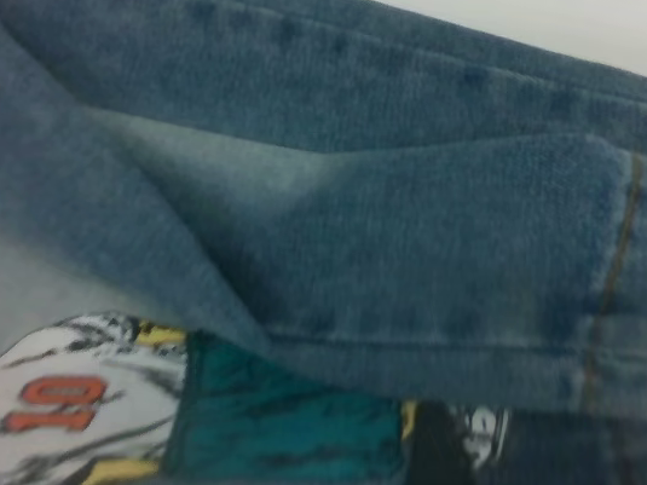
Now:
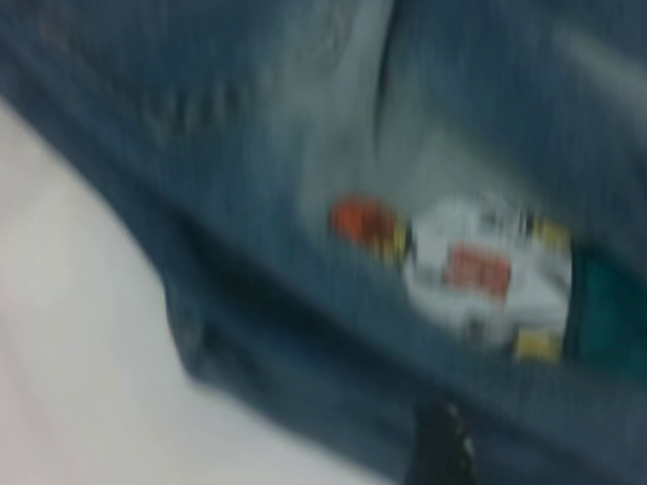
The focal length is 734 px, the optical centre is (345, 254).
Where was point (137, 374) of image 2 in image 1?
out of view
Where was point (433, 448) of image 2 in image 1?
on the gripper
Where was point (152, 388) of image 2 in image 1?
out of view
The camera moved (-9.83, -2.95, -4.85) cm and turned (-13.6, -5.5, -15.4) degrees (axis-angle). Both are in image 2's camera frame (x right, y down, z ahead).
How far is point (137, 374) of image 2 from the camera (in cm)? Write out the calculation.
Match in image 1: out of view, so can't triangulate
Depth by eye ≈ 28.1 cm
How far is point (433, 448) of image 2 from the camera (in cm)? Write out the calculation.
Match in image 1: it moves with the camera, so can't triangulate
Depth by eye ≈ 10.6 cm
